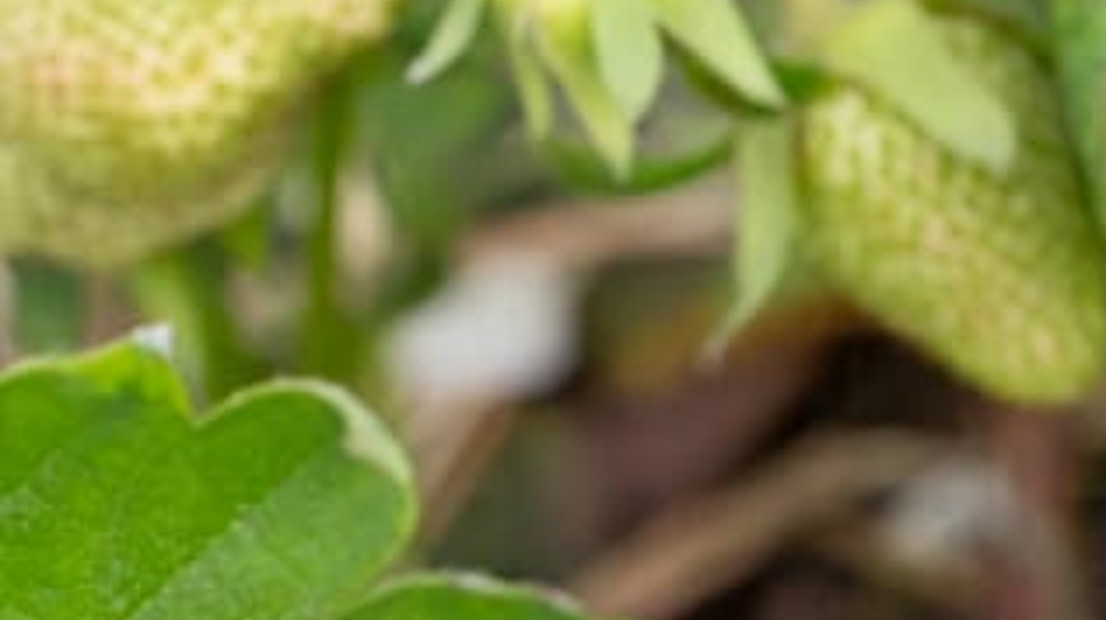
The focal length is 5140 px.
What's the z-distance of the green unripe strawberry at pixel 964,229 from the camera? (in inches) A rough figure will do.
11 in

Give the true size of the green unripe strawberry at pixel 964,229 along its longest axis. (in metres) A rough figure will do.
0.02 m

